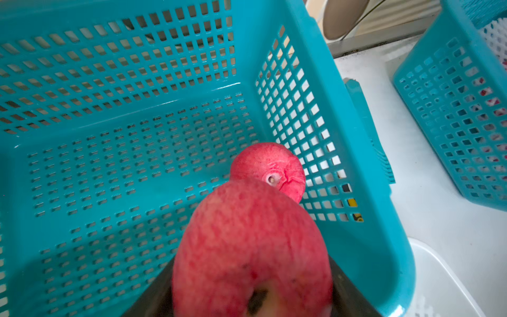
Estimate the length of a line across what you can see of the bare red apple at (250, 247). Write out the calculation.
Physical span ≈ 5.9 cm
Edge pixels: (178, 247), (325, 247)
Span in the image = 325 - 178 = 147 px
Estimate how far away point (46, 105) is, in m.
0.173
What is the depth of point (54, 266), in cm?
17.7
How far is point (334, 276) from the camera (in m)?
0.073
